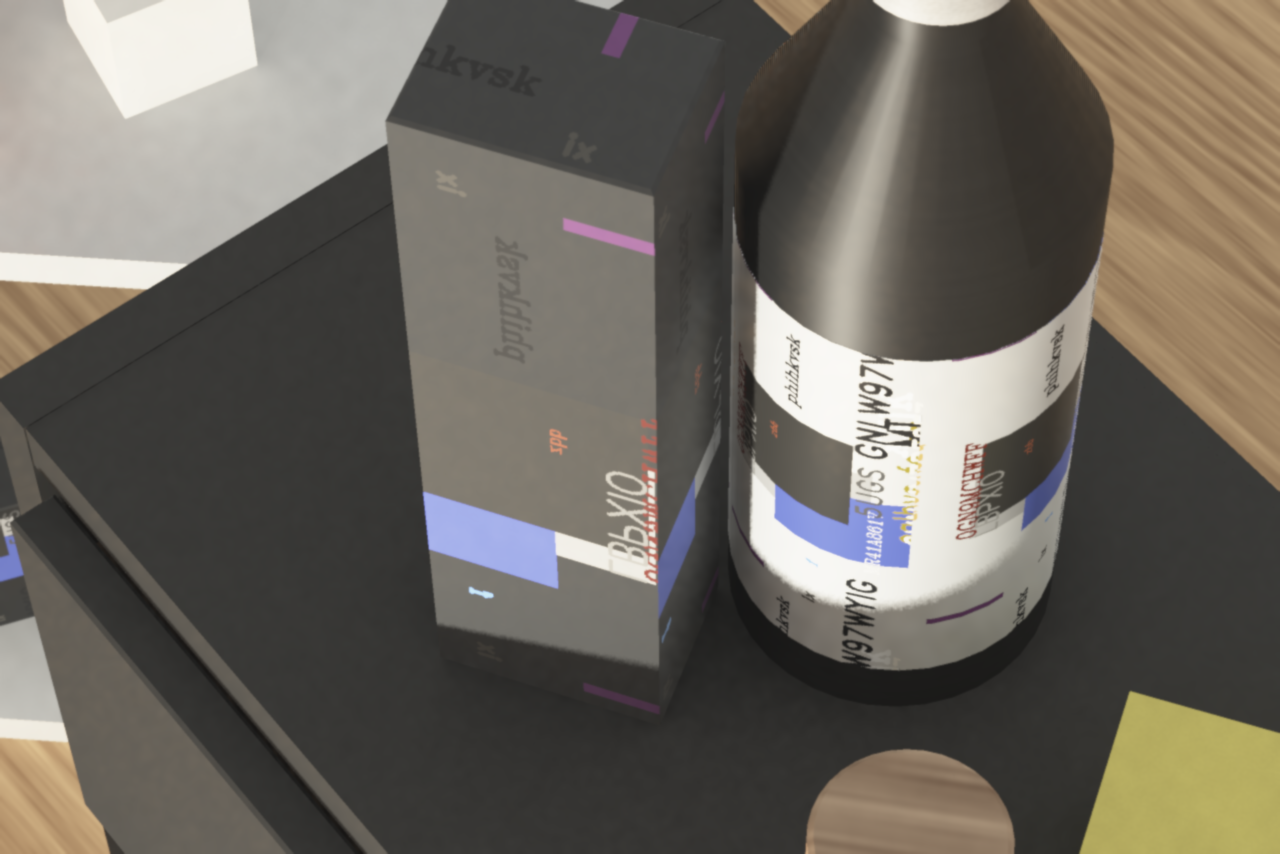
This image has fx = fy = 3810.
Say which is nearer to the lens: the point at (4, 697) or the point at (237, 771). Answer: point at (237, 771)
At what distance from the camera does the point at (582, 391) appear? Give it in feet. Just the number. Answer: 2.3
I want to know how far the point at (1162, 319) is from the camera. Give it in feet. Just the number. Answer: 5.3
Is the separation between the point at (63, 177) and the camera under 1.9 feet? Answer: No.
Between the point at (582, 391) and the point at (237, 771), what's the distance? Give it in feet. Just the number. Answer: 0.5
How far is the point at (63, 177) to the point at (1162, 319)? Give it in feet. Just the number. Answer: 1.8
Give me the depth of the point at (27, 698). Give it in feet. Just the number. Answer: 4.9
